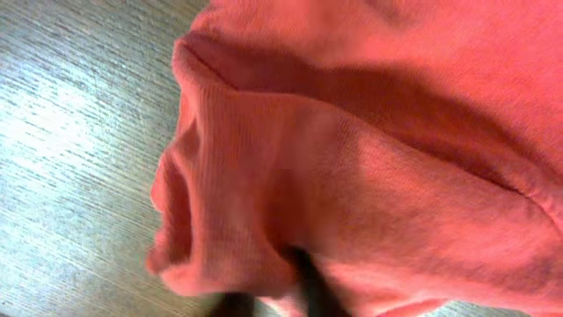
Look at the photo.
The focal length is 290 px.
Query: Let me know the depth of the spot at pixel column 118, row 46. Use meters. Digits only.
Result: 0.102
Query: Which one's nearer, the spot at pixel column 67, row 275 or the spot at pixel column 92, row 84?
Result: spot at pixel column 92, row 84
Query: Need depth of the spot at pixel column 516, row 145 from the camera. Use meters. Digits only.
Result: 0.102
